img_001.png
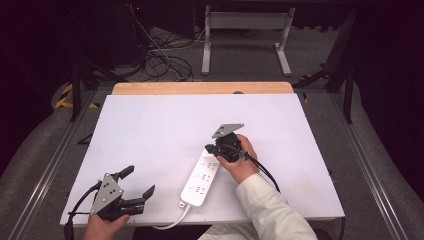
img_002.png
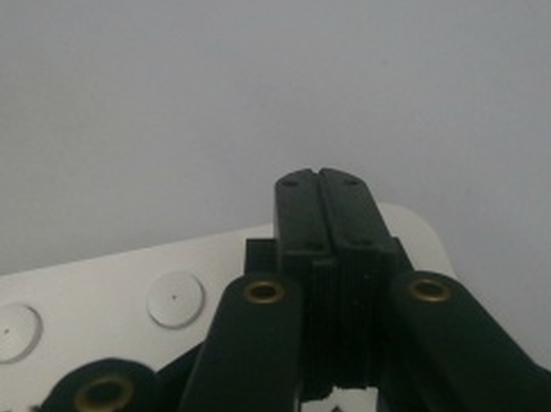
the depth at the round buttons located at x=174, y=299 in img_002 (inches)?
5
